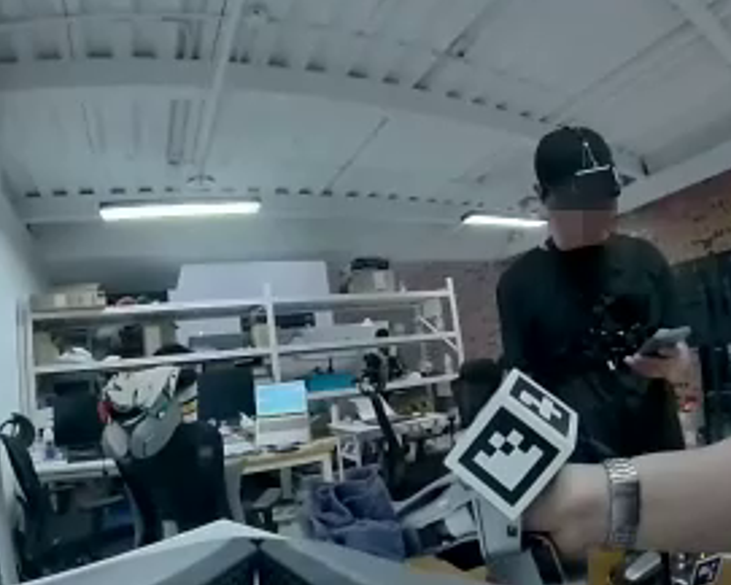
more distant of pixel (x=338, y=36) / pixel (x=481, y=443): Pixel (x=338, y=36)
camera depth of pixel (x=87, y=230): 3.1 meters
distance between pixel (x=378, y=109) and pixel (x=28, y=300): 2.8 meters
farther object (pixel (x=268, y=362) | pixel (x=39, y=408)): Pixel (x=268, y=362)
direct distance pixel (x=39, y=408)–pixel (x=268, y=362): 1.9 meters
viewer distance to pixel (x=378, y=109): 2.5 meters
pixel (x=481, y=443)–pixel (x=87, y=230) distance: 3.8 meters
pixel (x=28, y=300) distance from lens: 2.4 meters
